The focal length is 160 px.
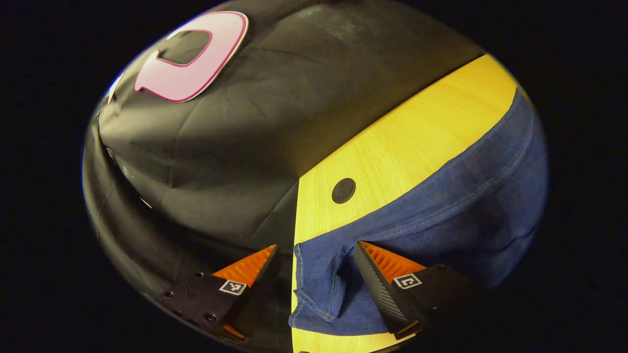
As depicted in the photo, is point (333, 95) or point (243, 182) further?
point (243, 182)

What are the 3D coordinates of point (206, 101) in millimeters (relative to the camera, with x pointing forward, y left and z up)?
(213, 207, 171)

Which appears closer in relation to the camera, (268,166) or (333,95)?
(333,95)

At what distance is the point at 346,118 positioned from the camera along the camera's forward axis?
0.264 m

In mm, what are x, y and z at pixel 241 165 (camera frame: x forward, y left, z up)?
(326, 165, 36)

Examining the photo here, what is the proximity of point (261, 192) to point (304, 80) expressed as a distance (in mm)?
308

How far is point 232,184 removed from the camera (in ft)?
1.180

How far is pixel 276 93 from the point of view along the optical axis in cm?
22.2

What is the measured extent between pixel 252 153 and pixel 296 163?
98mm

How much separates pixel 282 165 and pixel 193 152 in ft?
0.749

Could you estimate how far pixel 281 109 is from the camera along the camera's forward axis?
9.67 inches

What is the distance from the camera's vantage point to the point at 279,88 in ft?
0.708

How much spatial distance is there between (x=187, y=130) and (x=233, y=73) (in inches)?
7.05

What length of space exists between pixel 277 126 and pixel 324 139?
9.4 centimetres

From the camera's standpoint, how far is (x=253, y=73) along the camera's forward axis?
0.189 meters

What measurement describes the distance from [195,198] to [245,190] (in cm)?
18.9

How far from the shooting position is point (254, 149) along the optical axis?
30.3 cm

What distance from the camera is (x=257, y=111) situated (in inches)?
9.60

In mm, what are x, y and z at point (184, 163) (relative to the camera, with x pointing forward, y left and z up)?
(301, 336, 48)

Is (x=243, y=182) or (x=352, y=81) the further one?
(x=243, y=182)

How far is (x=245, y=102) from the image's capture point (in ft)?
0.750
